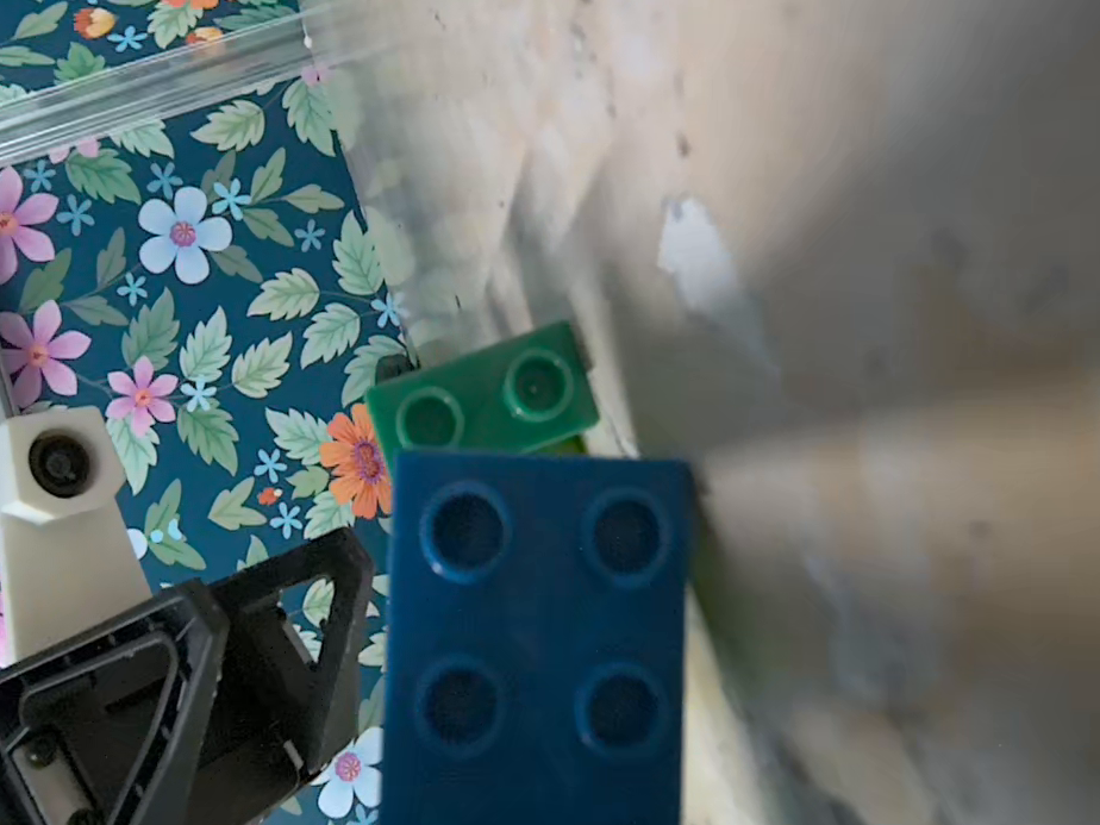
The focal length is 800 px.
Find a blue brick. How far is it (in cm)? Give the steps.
Pixel: (527, 745)
Edge pixels: (383, 793), (681, 802)
Size in the image = √((681 - 383)² + (802 - 793)²) = 298 px
Real size ≈ 2.9 cm
Depth = focal length × real size / size in the image = 800 × 2.9 / 298 = 7.8 cm
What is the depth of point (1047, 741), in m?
0.046
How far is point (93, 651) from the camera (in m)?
0.212
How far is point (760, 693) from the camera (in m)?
0.089
